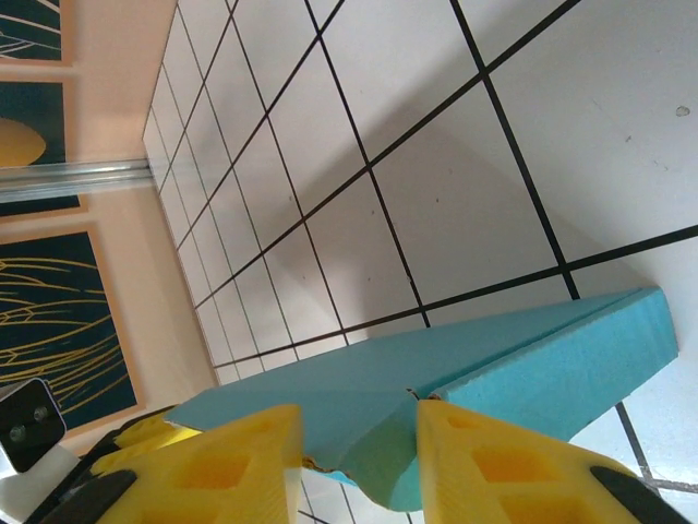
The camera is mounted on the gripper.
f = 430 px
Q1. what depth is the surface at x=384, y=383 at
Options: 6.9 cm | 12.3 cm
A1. 12.3 cm

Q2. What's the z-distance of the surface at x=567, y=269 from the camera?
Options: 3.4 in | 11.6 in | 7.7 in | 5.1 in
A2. 7.7 in

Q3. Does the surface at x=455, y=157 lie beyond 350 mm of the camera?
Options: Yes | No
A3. No

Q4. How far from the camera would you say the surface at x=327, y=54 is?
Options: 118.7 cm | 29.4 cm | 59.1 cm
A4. 29.4 cm

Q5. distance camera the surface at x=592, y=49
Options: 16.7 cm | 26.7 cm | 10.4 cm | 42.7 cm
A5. 16.7 cm

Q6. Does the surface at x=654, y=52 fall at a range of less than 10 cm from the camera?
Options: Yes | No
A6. No

